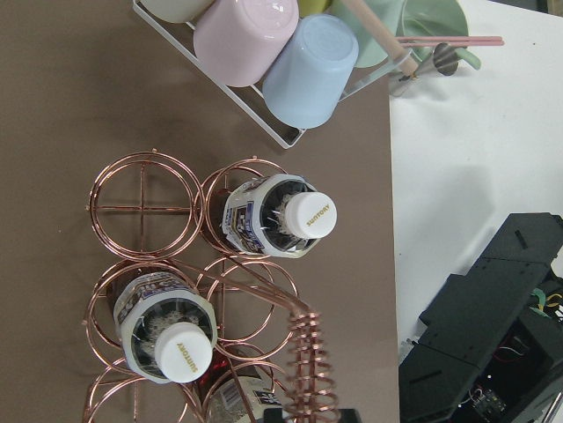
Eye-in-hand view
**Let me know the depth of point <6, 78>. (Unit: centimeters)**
~44.2 cm

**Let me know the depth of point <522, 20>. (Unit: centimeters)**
~100.0 cm

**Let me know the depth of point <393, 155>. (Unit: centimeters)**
~81.3 cm

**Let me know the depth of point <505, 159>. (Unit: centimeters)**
~96.1 cm

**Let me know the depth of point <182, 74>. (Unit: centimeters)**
~52.8 cm

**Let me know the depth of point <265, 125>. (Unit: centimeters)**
~57.4 cm

